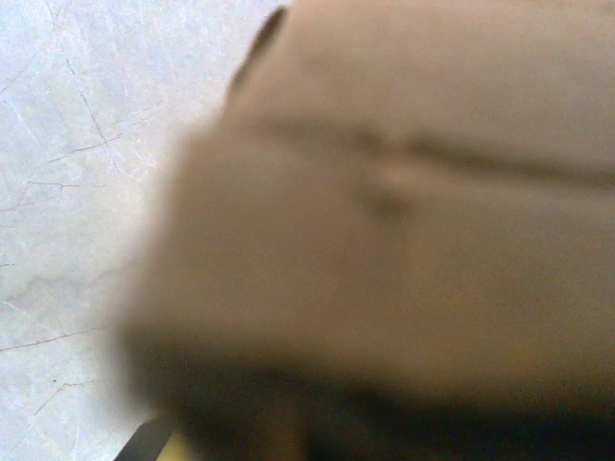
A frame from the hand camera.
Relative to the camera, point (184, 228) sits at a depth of 120 mm.
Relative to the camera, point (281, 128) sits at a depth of 127 mm.
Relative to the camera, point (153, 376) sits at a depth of 116 mm.
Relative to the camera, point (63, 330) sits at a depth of 110 mm.
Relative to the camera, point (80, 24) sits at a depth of 114 mm.
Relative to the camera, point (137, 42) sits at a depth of 119 mm.
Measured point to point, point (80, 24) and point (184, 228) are 69 mm apart.
